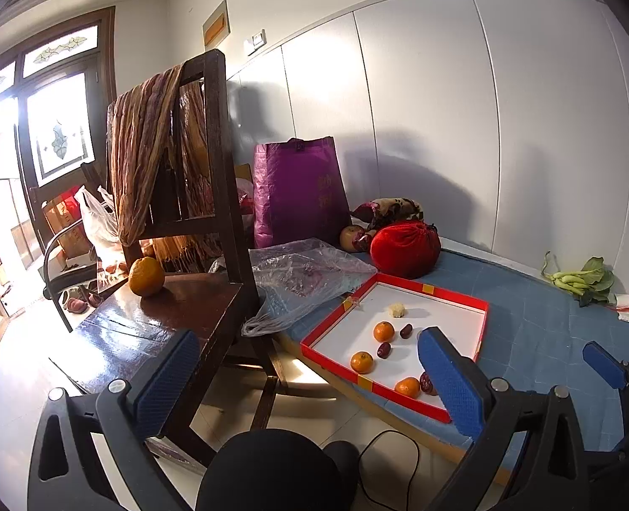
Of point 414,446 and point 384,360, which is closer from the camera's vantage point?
point 384,360

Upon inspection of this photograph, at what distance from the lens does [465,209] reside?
0.61 metres

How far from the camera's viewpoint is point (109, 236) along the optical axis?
54.7 centimetres

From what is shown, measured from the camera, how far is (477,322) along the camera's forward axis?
39.8 centimetres

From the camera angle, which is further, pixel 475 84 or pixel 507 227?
pixel 507 227

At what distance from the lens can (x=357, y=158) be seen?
0.81 meters

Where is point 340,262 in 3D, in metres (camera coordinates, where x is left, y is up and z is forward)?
(-0.055, -0.015, 0.560)

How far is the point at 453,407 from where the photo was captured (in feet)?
0.23

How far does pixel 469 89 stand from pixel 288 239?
612 millimetres

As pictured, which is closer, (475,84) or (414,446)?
(475,84)

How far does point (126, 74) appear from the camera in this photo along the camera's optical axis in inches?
54.11

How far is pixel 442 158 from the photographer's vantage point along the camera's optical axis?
1.957 feet

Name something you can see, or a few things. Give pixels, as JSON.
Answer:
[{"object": "glass door", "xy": [47, 146]}]

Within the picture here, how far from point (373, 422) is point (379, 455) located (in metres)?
0.11

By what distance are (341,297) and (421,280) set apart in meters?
0.19

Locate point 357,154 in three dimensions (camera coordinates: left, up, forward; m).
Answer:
(-0.141, 0.333, 0.802)

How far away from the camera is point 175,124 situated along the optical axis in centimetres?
42.1

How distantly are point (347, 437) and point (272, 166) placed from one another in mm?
735
